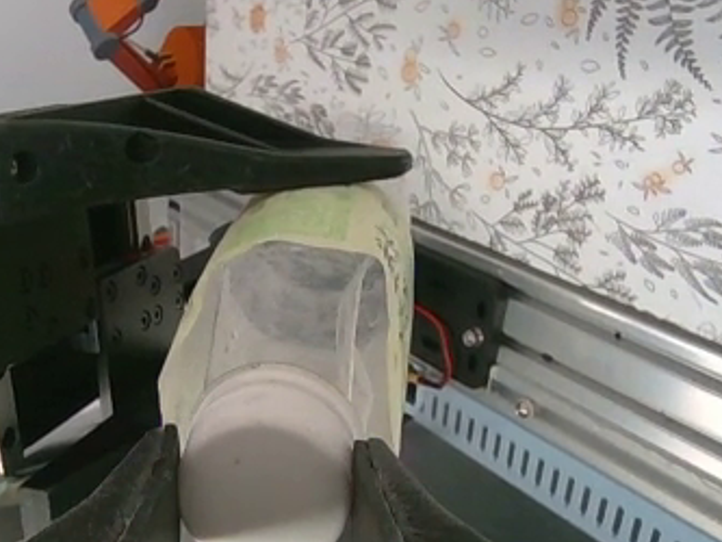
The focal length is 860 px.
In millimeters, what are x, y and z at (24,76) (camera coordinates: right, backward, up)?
(-275, -688, 159)

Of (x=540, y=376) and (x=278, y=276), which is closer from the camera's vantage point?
(x=278, y=276)

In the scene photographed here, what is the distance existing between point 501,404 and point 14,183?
38.0 cm

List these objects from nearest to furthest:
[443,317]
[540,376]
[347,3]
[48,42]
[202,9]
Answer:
[540,376], [443,317], [347,3], [48,42], [202,9]

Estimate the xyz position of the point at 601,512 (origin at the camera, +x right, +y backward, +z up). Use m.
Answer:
(0.131, -0.471, -0.133)

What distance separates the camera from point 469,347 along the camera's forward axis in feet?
1.695

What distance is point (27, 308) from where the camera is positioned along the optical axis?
0.212m

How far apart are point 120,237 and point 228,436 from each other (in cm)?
14.7

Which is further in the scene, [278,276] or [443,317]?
[443,317]

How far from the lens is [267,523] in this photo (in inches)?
5.33

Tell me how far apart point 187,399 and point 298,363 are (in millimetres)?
34

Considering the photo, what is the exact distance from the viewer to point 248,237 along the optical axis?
19.6cm

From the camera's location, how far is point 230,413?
0.442ft

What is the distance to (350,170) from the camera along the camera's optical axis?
0.238 metres

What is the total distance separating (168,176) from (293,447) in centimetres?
10.5

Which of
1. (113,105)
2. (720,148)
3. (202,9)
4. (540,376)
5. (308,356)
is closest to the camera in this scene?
(308,356)

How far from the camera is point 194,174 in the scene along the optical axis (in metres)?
0.219

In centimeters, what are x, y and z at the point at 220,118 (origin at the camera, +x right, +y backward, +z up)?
(-4.3, -25.9, 4.6)

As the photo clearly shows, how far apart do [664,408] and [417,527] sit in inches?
14.44

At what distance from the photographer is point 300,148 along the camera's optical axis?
0.250m

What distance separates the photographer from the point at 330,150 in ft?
0.790

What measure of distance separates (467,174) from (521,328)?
0.095 m

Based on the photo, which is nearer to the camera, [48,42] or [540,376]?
[540,376]
